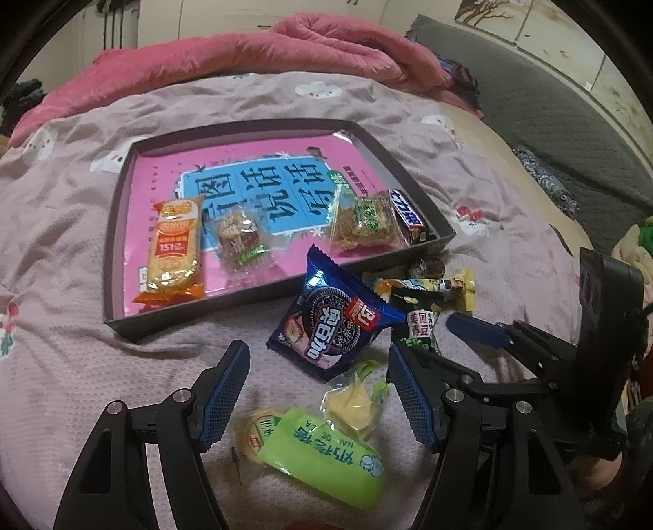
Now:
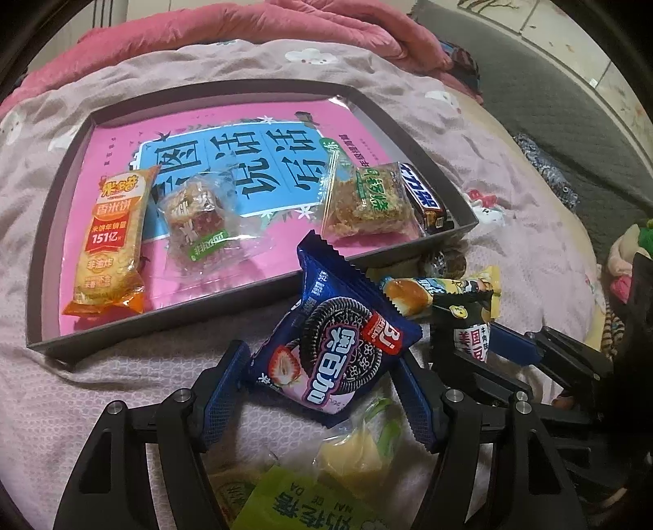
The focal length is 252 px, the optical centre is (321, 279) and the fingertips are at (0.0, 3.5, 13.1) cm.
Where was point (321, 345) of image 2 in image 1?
[316, 318]
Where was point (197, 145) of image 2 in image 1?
[230, 178]
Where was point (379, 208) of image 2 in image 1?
[371, 228]
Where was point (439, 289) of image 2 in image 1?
[418, 286]
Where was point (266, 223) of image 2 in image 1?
[289, 240]
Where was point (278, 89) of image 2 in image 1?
[292, 127]
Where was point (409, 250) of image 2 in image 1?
[395, 257]
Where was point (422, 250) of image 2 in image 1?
[407, 258]
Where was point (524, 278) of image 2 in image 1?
[504, 280]
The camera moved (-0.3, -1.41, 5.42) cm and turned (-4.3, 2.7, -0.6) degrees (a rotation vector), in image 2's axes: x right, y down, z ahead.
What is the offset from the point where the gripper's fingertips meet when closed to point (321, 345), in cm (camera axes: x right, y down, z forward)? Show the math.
Match in image 1: (316, 318)
Lens distortion: small
With the camera's turn undone = (316, 318) rotated by (4.3, -2.7, 0.6) degrees = (304, 299)
Disparity in y = 299 - 345 = -46 px
Pixels from centre = 299 - 279 = 20 px
Depth = (focal length * move down - pixels from centre * move ahead) / disparity = (252 * (-1.41) - 20 * 5.42) / (-46) = (-355.32 - 108.4) / (-46) = -463.72 / (-46) = 10.1 cm
Right of the camera = (x - centre x) * depth / focal length = (321 - 321) * 10.1 / 252 = 0.0 cm
Down from the camera = (y - centre y) * depth / focal length = (345 - 279) * 10.1 / 252 = 2.6 cm
From the fingertips = (right, down, depth) - fingertips = (0.0, 2.6, 10.1) - (0.0, 3.5, 13.1) = (0.0, -0.9, -3.0) cm
Between the fingers? maybe
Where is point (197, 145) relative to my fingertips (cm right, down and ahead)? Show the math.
Match in image 1: (230, 178)
Lens distortion: too large to triangulate
Estimated depth ~ 16.6 cm
Right of the camera ~ -10.1 cm
Down from the camera ~ -10.9 cm
From the fingertips = (right, down, depth) - fingertips = (-10.1, -10.9, 16.6) - (0.0, 3.5, 13.1) = (-10.1, -14.4, 3.5) cm
Between the fingers? no
